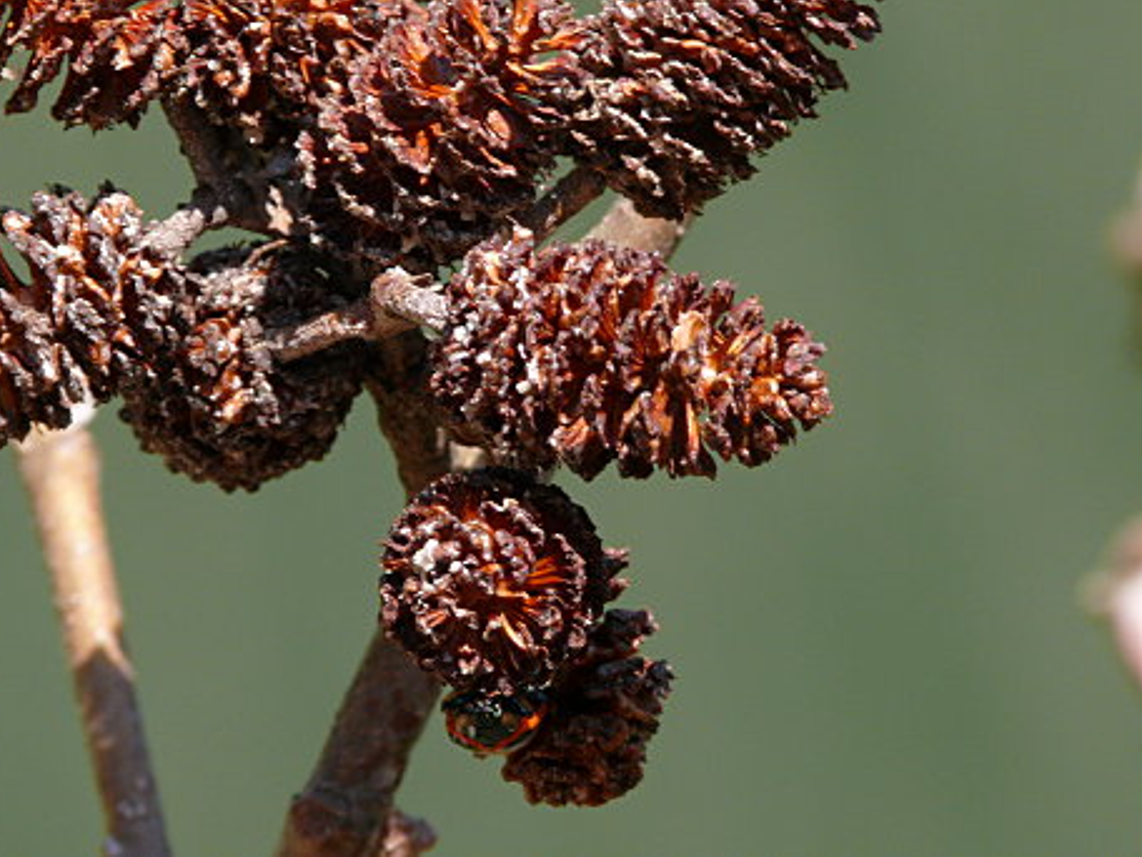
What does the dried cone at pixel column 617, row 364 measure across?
That'd be about 8mm.

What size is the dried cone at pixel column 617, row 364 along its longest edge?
I'd put the dried cone at pixel column 617, row 364 at 14mm.

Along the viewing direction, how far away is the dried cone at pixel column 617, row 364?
That's 122mm.

